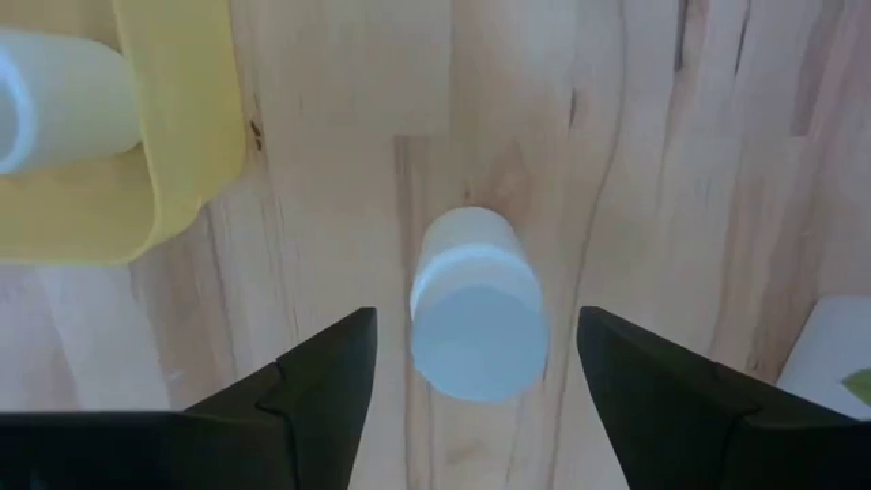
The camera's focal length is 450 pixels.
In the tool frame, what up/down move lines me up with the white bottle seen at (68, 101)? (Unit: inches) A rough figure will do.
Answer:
Up by 2 in.
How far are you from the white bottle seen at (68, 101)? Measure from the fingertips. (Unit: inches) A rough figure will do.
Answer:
5 in.
